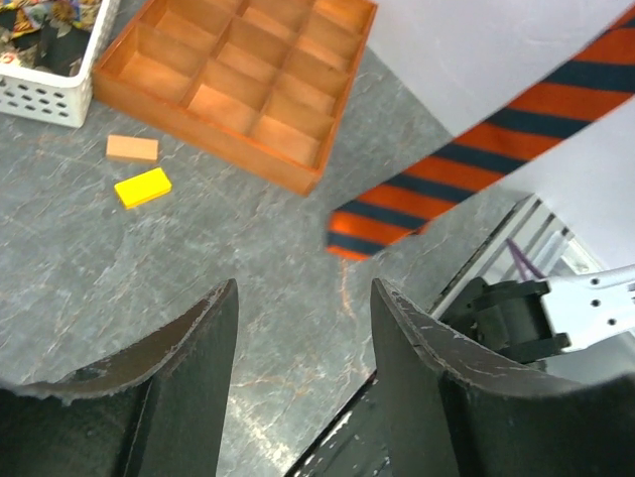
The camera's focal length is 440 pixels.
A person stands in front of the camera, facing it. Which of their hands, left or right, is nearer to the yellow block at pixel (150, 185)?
Right.

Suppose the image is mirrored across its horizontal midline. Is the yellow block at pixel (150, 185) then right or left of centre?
Left.

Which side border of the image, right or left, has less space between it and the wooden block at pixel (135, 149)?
Left.

